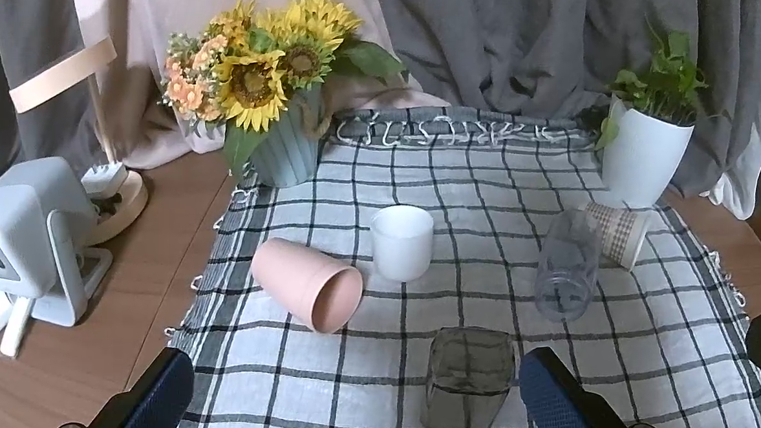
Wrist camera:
In the camera image, which way does the gripper travel when it goes straight from the pink cup @ [308, 282] over to the patterned paper cup @ [615, 231]: left or right?
A) left
B) right
B
In pixel coordinates with the origin at the top-left and y increasing downward, which has the smaller y value: the sunflower vase @ [284, 103] or the patterned paper cup @ [615, 231]?
A) the patterned paper cup
B) the sunflower vase
B
Which way should I push the pink cup @ [308, 282] to get it farther from the patterned paper cup @ [615, 231]: left or right, from the camera's view?
A) right
B) left
B
If this shot were printed on clear film and looked at from the front, would the white potted plant @ [649, 136] appear on the left or right of the white cup @ [401, 240]?
A) left
B) right
B
